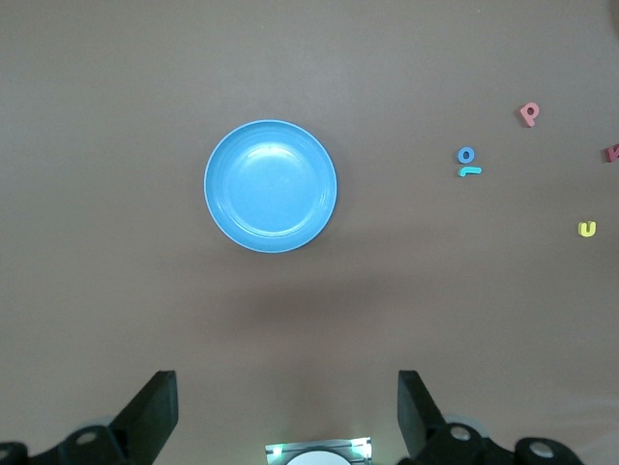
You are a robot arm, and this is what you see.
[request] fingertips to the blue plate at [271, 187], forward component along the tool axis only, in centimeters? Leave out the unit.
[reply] 42.2
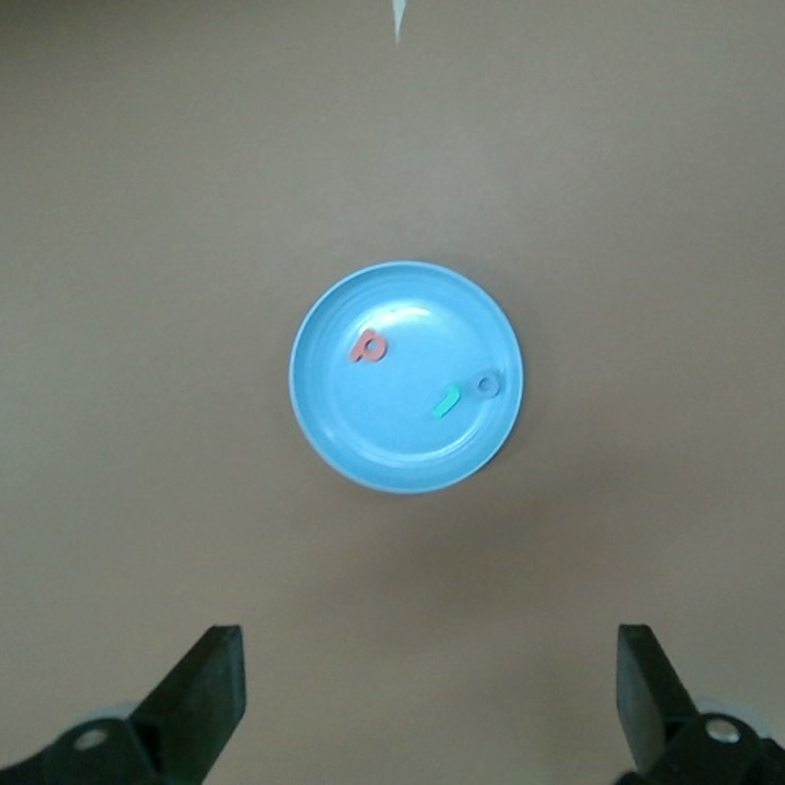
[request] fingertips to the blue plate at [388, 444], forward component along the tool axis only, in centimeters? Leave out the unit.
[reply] 39.9
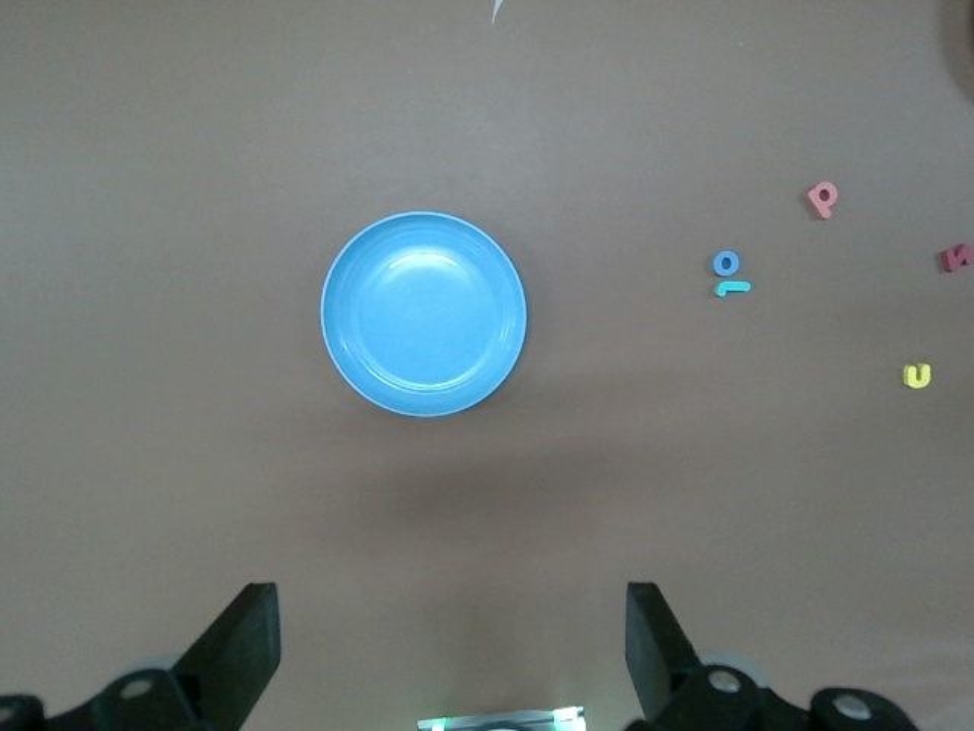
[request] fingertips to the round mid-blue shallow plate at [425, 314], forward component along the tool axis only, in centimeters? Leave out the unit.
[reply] 42.8
